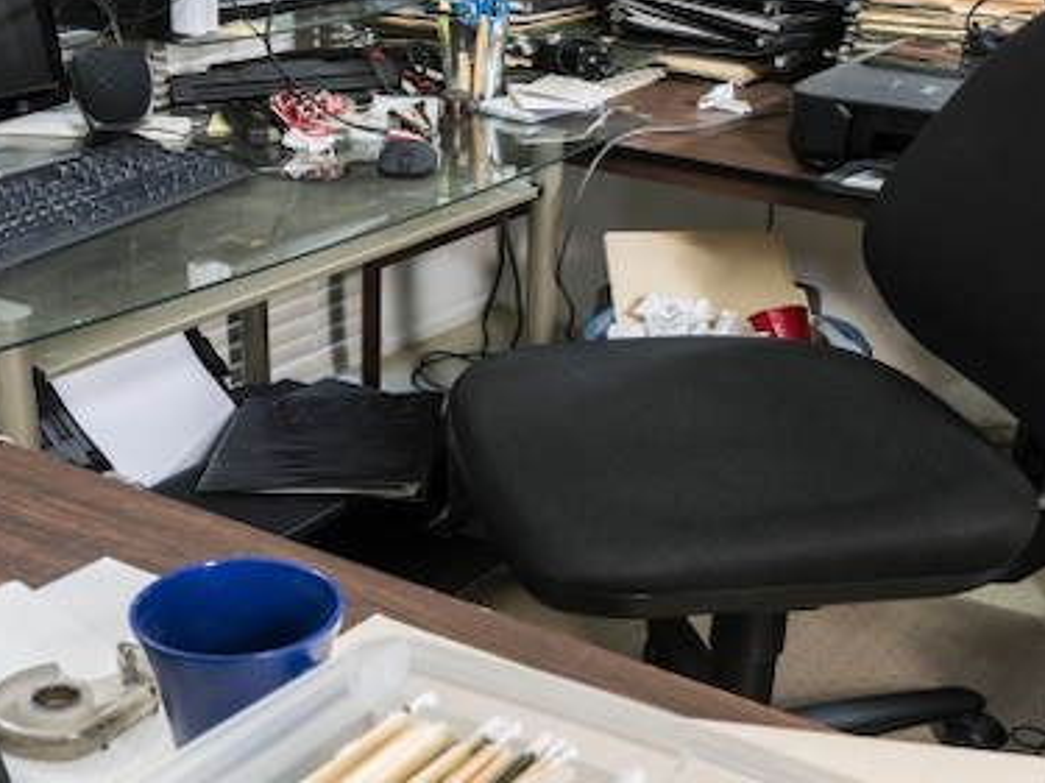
real length of the chair seat cushion	0.47 m
sensor-to-chair seat cushion distance	1.77 m
the computer keyboard z-depth	1.82 m
